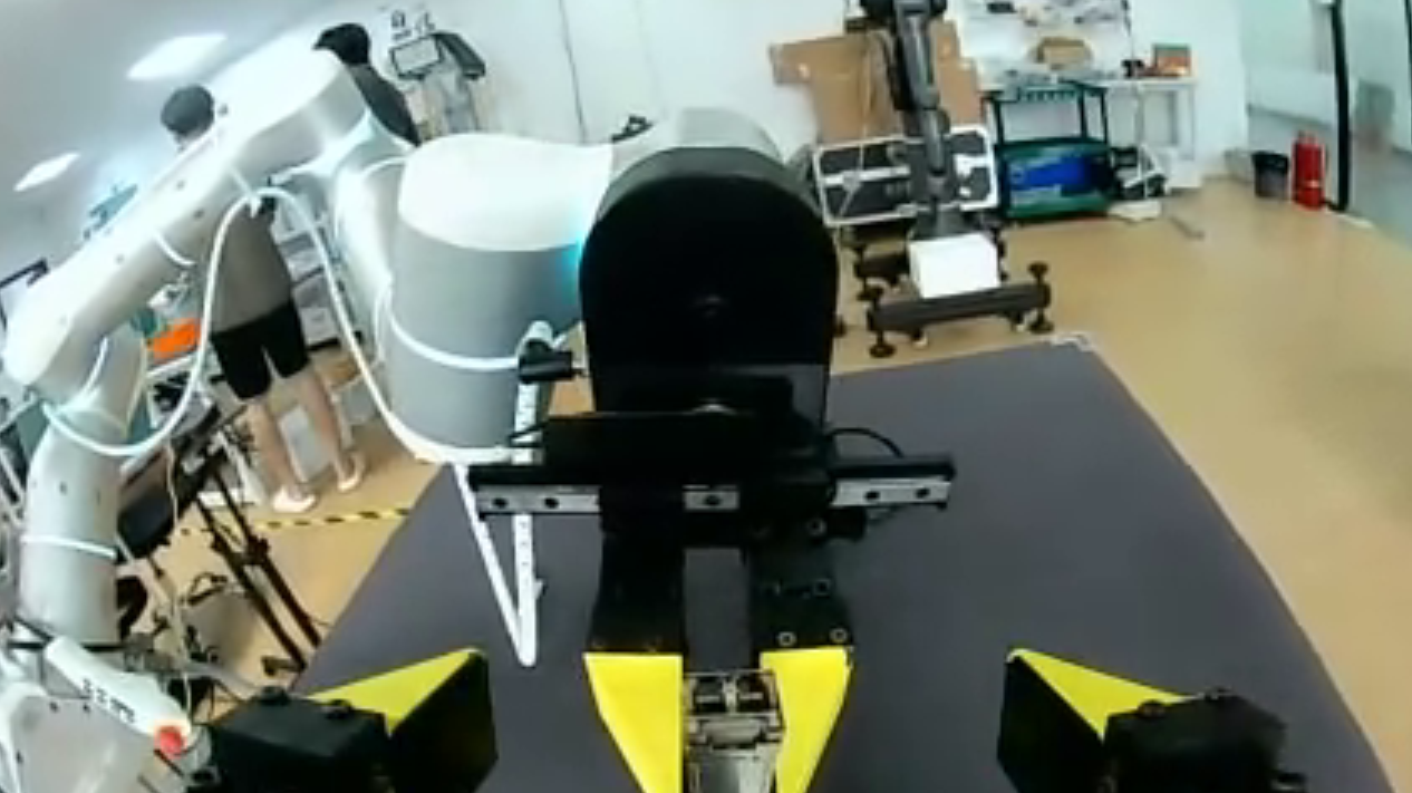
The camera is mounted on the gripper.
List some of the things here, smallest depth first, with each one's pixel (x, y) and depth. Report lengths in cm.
red fire extinguisher: [1306, 152], 300.7 cm
cardboard box: [844, 75], 310.2 cm
black trash bin: [1273, 172], 317.6 cm
cardboard box: [1052, 51], 334.9 cm

